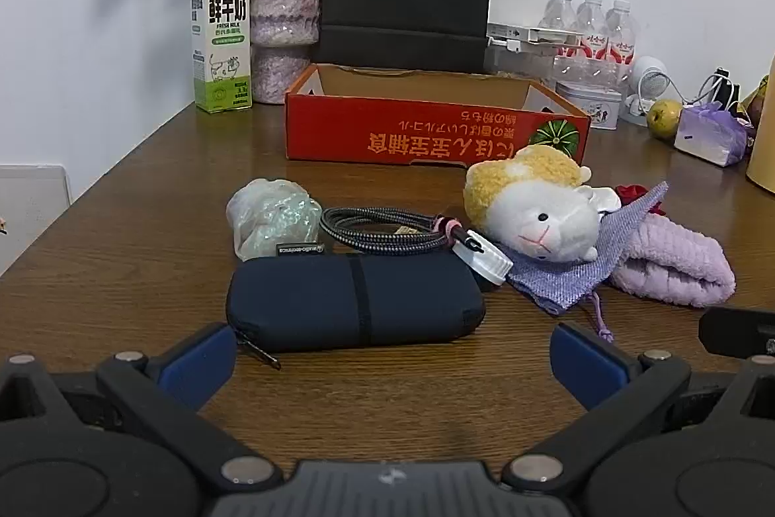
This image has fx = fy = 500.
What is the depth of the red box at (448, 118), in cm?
53.1
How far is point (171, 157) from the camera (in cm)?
50.7
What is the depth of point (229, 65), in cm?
67.6
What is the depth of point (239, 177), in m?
0.47
